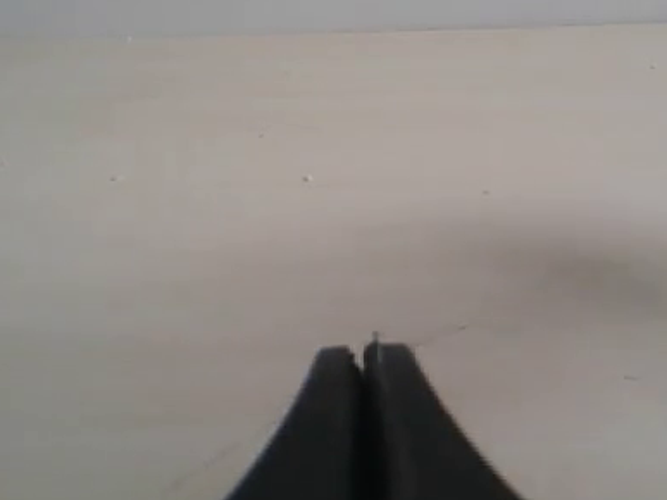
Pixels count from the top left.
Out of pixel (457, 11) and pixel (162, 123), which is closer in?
It's pixel (162, 123).

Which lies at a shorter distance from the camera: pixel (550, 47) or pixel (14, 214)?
Pretty sure it's pixel (14, 214).

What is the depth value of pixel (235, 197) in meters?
It's 0.497 m away.

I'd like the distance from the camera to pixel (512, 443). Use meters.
It's roughly 0.348 m from the lens.

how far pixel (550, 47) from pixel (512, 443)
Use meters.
Just about 0.380 m.

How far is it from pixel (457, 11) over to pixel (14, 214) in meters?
That's roughly 0.368 m.

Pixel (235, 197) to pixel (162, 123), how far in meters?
Around 0.109 m, point to point.

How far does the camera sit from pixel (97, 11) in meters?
Roughly 0.672 m.

